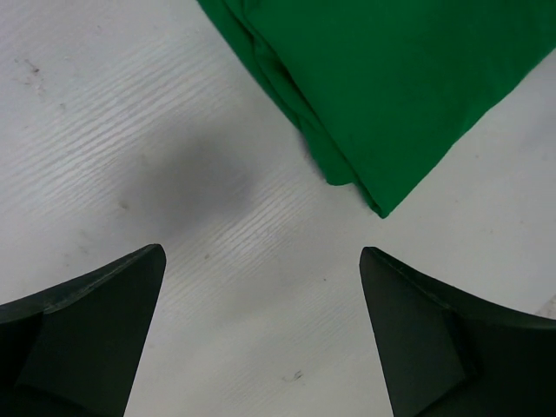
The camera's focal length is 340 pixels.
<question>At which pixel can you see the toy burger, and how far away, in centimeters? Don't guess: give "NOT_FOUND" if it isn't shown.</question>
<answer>NOT_FOUND</answer>
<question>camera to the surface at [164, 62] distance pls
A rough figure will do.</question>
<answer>The scene depth at the surface at [164, 62] is 20 cm.</answer>
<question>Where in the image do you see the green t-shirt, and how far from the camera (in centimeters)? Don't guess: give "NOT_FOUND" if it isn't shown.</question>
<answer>[391, 78], 22 cm</answer>
